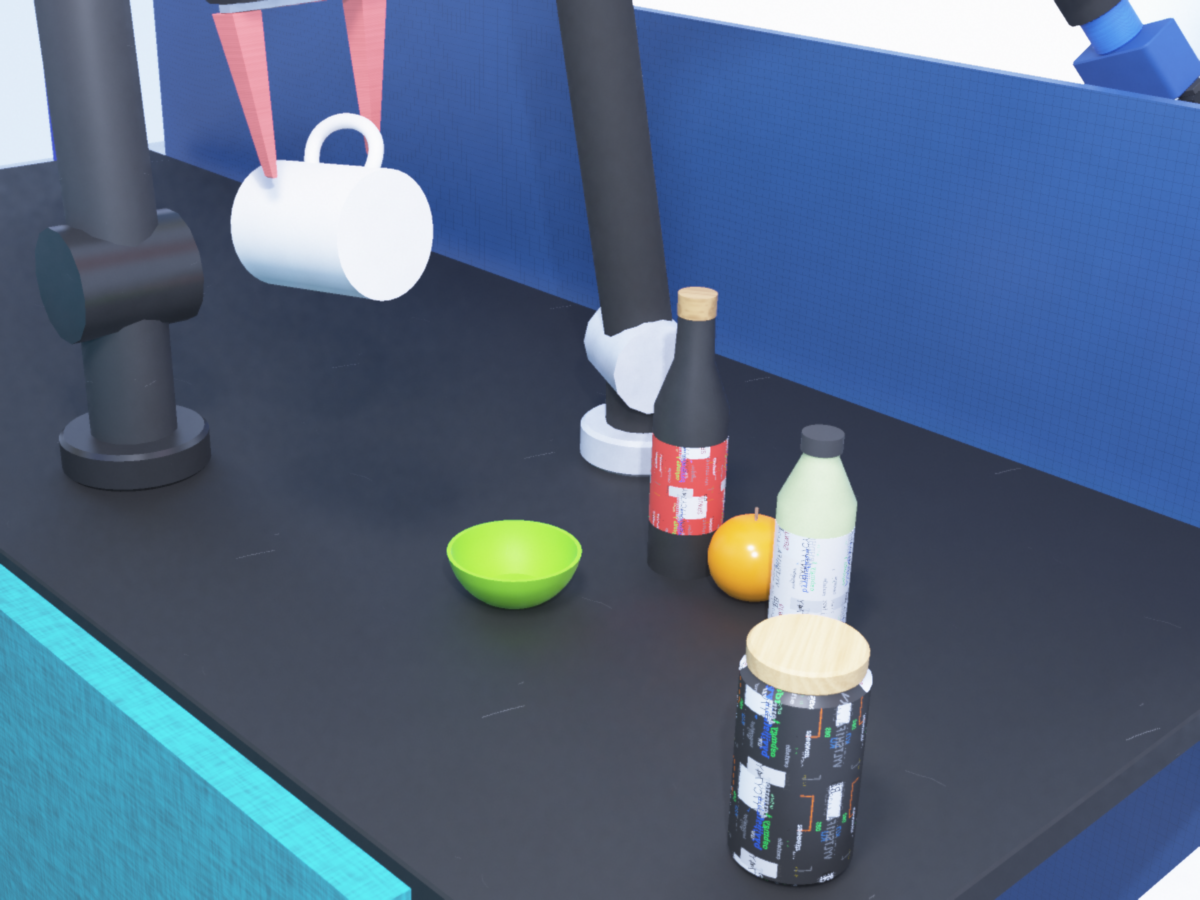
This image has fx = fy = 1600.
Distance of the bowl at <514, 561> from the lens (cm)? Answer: 128
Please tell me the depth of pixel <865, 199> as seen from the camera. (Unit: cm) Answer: 162
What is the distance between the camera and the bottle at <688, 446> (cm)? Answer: 124
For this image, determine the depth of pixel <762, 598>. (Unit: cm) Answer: 123
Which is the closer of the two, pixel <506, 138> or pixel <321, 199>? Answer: pixel <321, 199>
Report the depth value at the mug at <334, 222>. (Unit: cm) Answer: 104
